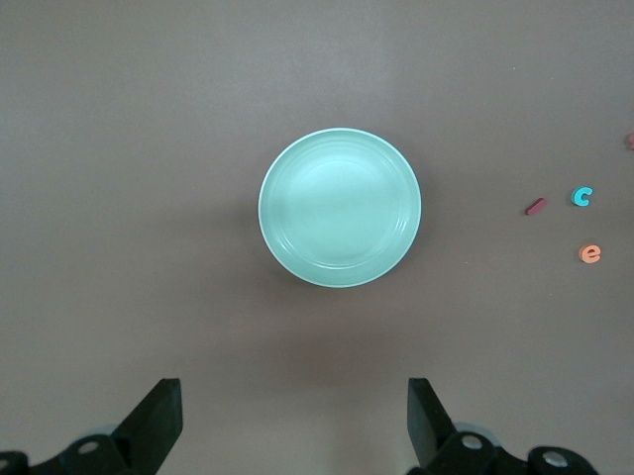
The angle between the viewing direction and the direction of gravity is 16°.
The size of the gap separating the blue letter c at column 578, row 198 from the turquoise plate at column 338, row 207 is 8 inches.
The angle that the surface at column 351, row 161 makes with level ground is 5°.
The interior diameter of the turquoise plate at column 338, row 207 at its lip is 7 inches.
